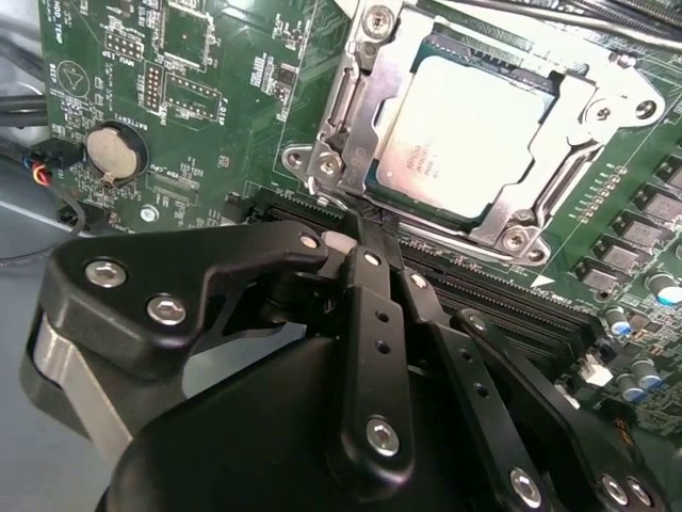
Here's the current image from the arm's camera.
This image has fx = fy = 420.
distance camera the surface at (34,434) ~11.8cm
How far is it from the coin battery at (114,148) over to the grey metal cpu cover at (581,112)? ~15.7cm
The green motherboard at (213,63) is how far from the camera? ~13.8cm
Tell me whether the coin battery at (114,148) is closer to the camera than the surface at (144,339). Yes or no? no
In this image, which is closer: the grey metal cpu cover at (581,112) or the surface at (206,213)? the grey metal cpu cover at (581,112)
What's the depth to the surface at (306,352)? ~8.2cm
